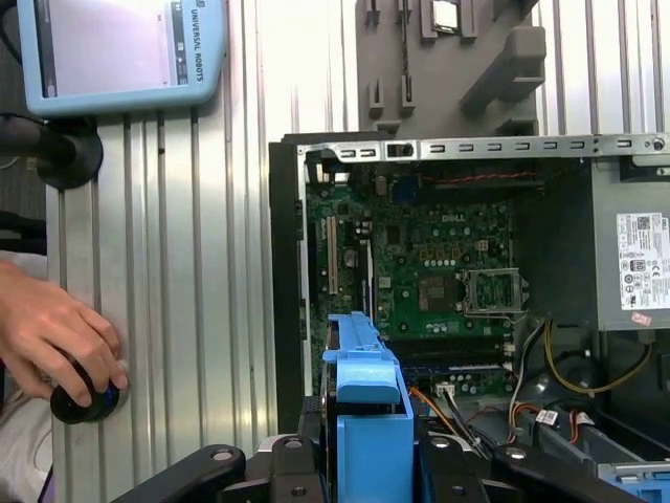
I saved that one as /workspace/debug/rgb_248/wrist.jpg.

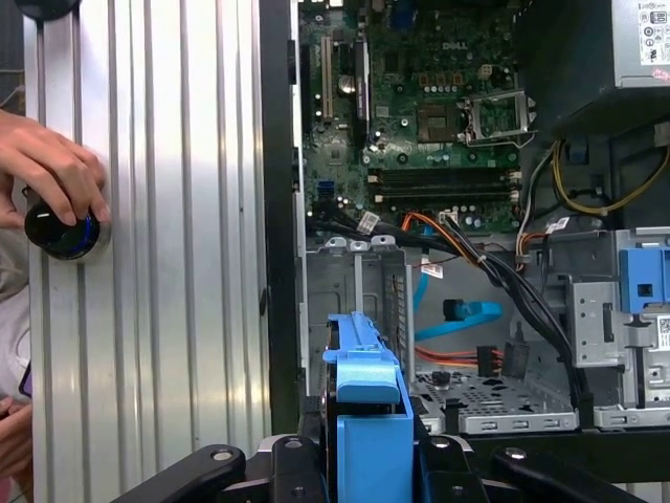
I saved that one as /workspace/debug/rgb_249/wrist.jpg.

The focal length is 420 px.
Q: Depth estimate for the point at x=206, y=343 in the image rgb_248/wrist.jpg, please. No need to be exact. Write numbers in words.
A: nineteen inches
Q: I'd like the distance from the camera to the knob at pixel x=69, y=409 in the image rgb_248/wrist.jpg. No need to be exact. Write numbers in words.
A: seventeen inches
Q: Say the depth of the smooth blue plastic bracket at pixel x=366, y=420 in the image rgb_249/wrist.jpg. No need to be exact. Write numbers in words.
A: five inches
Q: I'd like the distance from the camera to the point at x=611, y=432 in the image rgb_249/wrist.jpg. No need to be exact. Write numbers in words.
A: eleven inches
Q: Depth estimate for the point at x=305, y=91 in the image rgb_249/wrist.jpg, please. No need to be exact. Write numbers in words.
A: seventeen inches
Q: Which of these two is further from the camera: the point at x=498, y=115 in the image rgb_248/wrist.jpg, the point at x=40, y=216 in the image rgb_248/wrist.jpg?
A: the point at x=40, y=216 in the image rgb_248/wrist.jpg
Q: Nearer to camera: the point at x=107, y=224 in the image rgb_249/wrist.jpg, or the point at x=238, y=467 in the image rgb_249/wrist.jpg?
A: the point at x=238, y=467 in the image rgb_249/wrist.jpg
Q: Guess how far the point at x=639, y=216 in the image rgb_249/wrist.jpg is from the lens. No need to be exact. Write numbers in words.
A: sixteen inches
